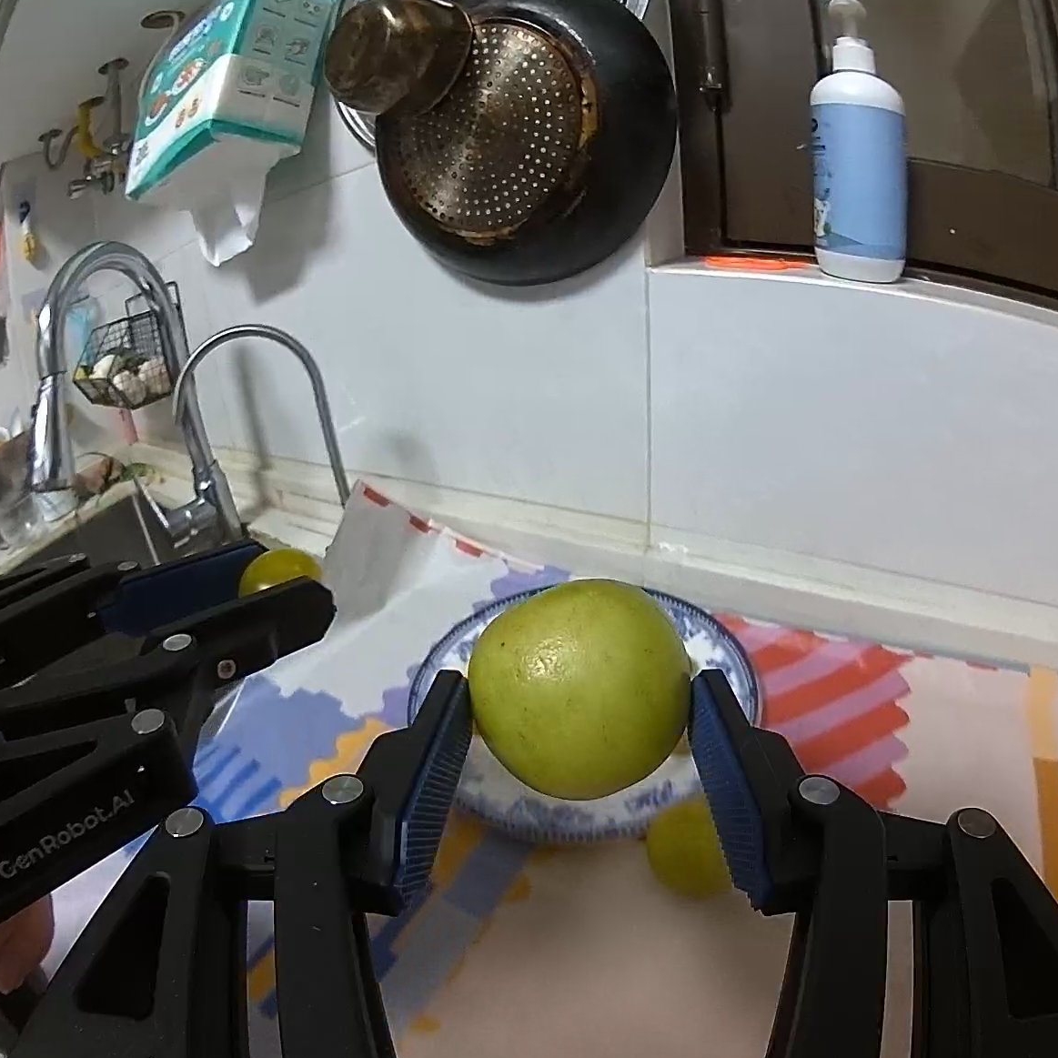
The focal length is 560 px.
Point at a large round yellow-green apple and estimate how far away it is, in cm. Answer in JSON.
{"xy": [579, 675], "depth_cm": 10.1}
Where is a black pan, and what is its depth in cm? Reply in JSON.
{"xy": [543, 157], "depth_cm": 27.1}
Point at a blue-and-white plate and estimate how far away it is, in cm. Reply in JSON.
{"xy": [492, 794], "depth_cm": 27.3}
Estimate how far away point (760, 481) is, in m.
0.36
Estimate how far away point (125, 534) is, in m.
0.71
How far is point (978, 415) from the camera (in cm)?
26.7
